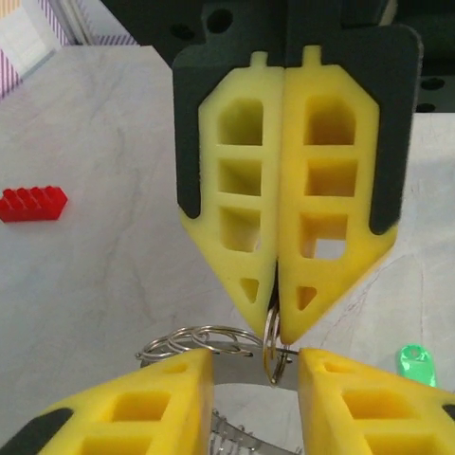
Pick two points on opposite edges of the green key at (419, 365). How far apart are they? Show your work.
Real size ≈ 2.4 cm
Edge pixels: (397, 365), (433, 365)
Size in pixels = 433 - 397 = 36 px
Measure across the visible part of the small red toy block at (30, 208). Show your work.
Real size ≈ 3.4 cm
Edge pixels: (29, 188), (31, 220)
Size in pixels = √((31 - 29)² + (220 - 188)²) = 32 px
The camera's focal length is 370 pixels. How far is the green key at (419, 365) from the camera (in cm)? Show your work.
Depth = focal length · real size / size in pixels = 370 · 2.4 / 36 = 24.7 cm
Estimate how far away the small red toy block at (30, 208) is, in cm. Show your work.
Depth = focal length · real size / size in pixels = 370 · 3.4 / 32 = 39.3 cm
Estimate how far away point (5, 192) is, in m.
0.392
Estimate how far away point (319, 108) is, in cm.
7.8
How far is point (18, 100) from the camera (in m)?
0.575
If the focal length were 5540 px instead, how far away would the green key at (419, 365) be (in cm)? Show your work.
Depth = focal length · real size / size in pixels = 5540 · 2.4 / 36 = 369.3 cm
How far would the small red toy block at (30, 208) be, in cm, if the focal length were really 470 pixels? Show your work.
Depth = focal length · real size / size in pixels = 470 · 3.4 / 32 = 49.9 cm
